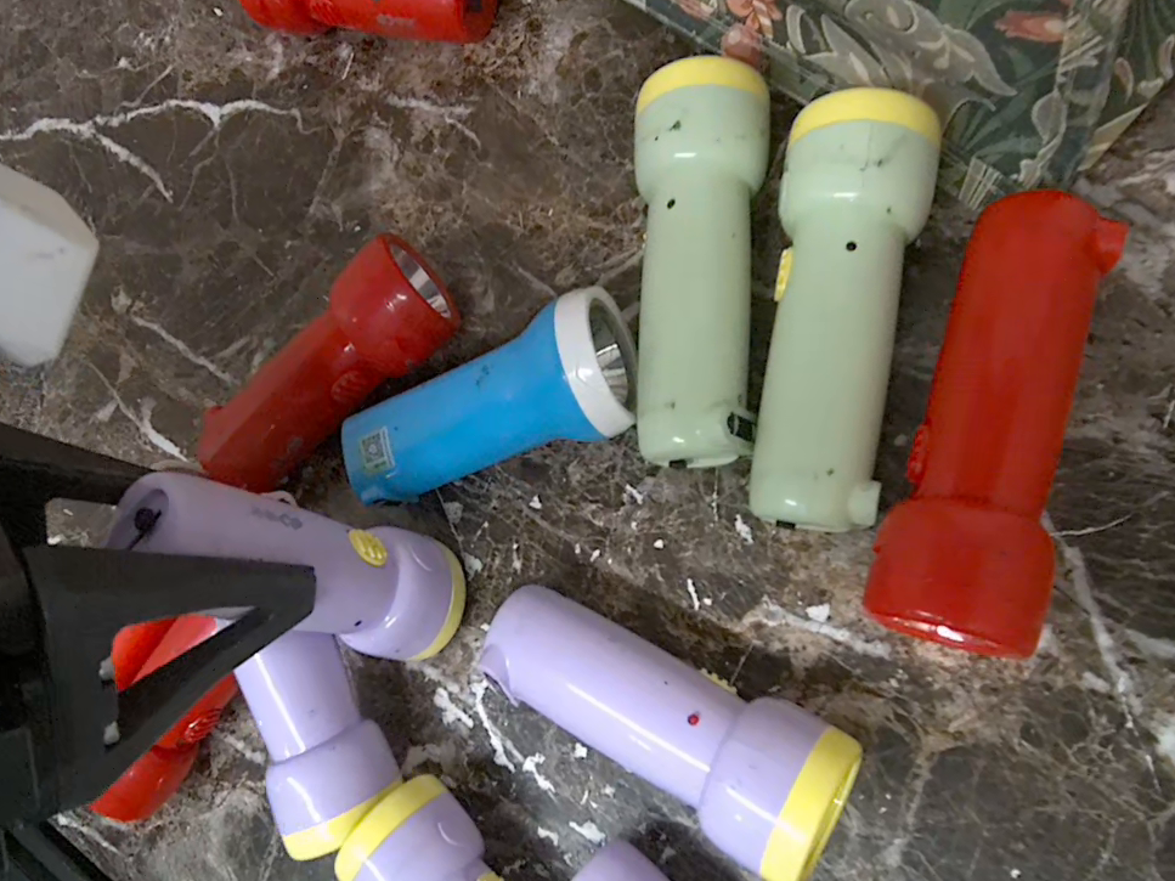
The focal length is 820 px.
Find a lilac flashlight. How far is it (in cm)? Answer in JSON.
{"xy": [756, 761], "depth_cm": 22.7}
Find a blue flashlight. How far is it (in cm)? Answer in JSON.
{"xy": [546, 391], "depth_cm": 27.2}
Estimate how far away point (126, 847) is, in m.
0.37
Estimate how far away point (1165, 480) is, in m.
0.23
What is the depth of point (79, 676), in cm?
18.8
